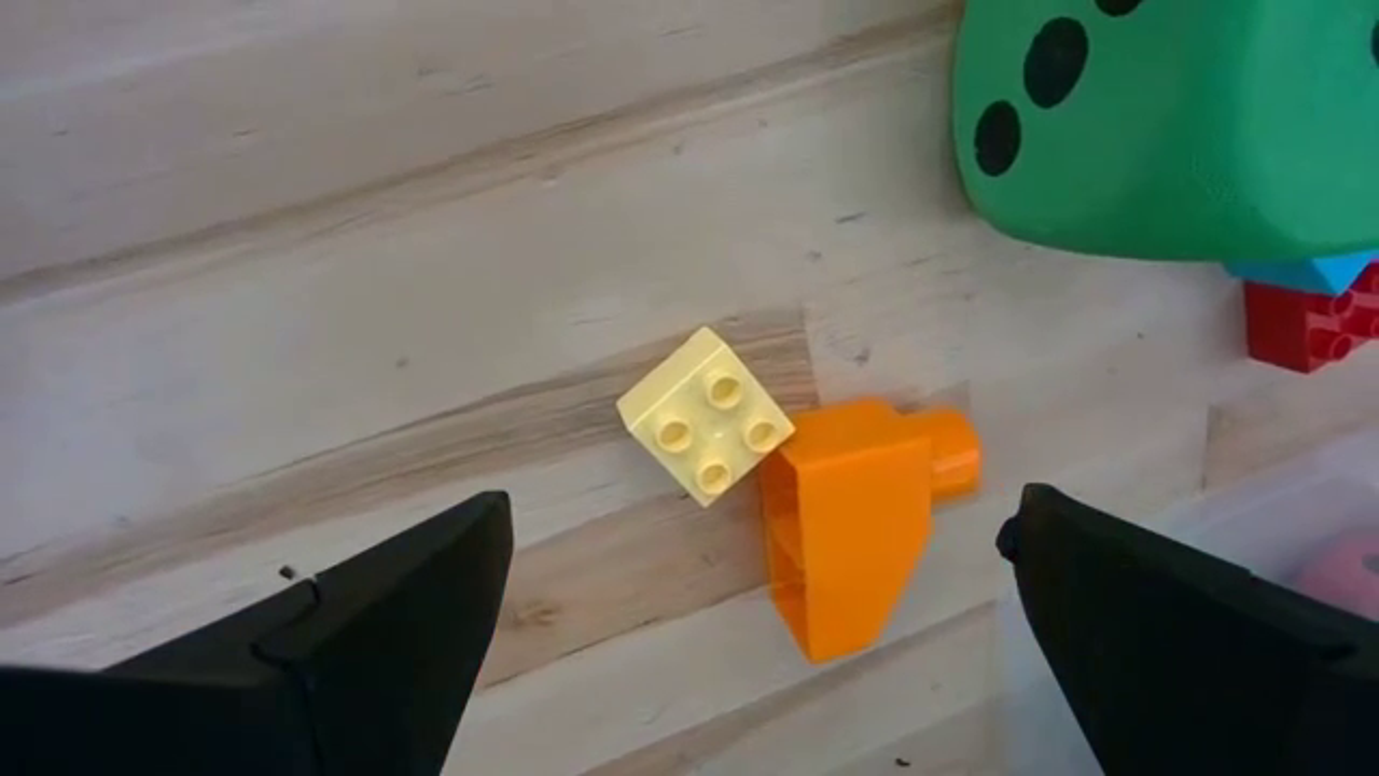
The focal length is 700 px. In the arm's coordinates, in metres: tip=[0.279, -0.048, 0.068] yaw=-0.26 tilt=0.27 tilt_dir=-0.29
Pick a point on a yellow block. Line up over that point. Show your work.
Yellow block: pixel (701, 414)
Where the gripper would land: (669, 386)
Error right in the image ≈ 0.007 m
Error up in the image ≈ -0.007 m
Image right, in the arm's axes = (cos(yaw), sin(yaw)) = (cos(-0.26), sin(-0.26)) = (0.966, -0.257)
Image up, in the arm's axes = (-sin(yaw), cos(yaw)) = (0.257, 0.966)
Move = error right · image right + error up · image up = 0.007 · (0.966, -0.257) + (-0.007) · (0.257, 0.966) = (0.005, -0.009) m
Goal = tip + move = (0.279, -0.048) + (0.005, -0.009) = (0.284, -0.057) m
Distance to move = √(0.005² + (-0.009)²) = 0.010 m
Already lined up (within 0.02 m)? 0.010 < 0.02, so yes
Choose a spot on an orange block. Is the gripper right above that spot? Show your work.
Orange block: pixel (850, 518)
Where the gripper would land: (669, 386)
Error right in the image ≈ 0.042 m
Error up in the image ≈ -0.035 m
Image right, in the arm's axes = (cos(yaw), sin(yaw)) = (cos(-0.26), sin(-0.26)) = (0.966, -0.257)
Image up, in the arm's axes = (-sin(yaw), cos(yaw)) = (0.257, 0.966)
Move = error right · image right + error up · image up = 0.042 · (0.966, -0.257) + (-0.035) · (0.257, 0.966) = (0.032, -0.045) m
Goal = tip + move = (0.279, -0.048) + (0.032, -0.045) = (0.311, -0.093) m
Distance to move = √(0.032² + (-0.045)²) = 0.055 m
Lined up (within 0.02 m)? 0.055 ≥ 0.02, so no
